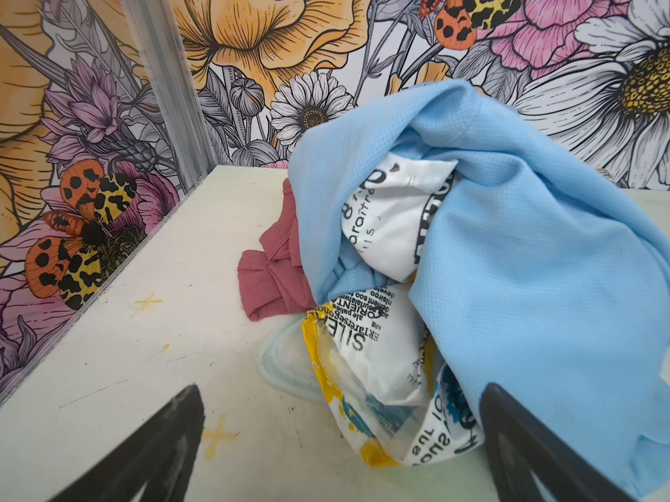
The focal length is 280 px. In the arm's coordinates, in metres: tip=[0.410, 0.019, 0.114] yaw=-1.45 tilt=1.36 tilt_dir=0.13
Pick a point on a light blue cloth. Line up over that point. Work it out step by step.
Light blue cloth: at (550, 293)
Going straight down, the gripper lands at: (340, 491)
Gap right in the picture ≈ 0.100 m
Gap up in the picture ≈ 0.048 m
Picture right, in the arm's axes = (cos(yaw), sin(yaw)) = (cos(-1.45), sin(-1.45)) = (0.121, -0.993)
Picture up, in the arm's axes = (-sin(yaw), cos(yaw)) = (0.993, 0.121)
Move = gap right × picture right + gap up × picture up = 0.100 × (0.121, -0.993) + 0.048 × (0.993, 0.121) = (0.060, -0.093) m
New position = tip + move = (0.410, 0.019) + (0.060, -0.093) = (0.470, -0.074) m
Distance to move = √(0.060² + (-0.093)²) = 0.111 m
Lined up before moving (within 0.02 m)? 0.111 ≥ 0.02, so no
